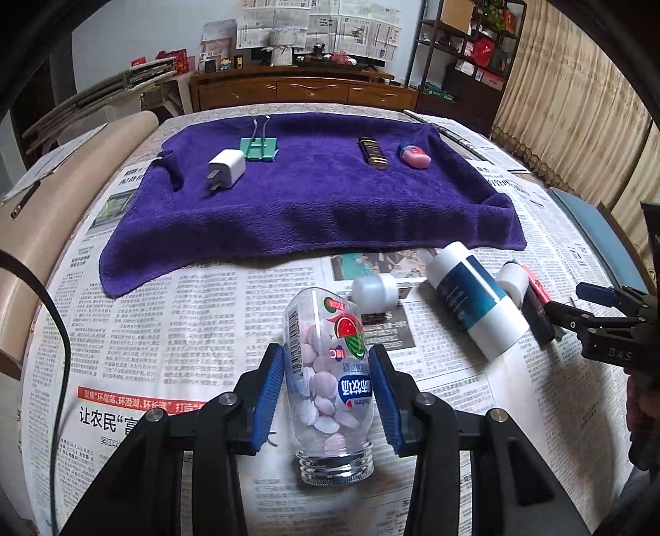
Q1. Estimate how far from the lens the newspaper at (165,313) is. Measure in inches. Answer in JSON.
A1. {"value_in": 5.3}

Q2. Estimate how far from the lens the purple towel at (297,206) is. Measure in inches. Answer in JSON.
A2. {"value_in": 5.9}

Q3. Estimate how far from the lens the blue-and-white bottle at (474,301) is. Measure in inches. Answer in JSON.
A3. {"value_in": 5.2}

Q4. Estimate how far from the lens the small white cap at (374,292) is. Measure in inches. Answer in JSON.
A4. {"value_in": 5.4}

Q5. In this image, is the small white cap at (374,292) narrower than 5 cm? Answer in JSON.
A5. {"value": true}

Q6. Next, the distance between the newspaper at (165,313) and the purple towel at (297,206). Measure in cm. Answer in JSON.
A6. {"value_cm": 10.7}

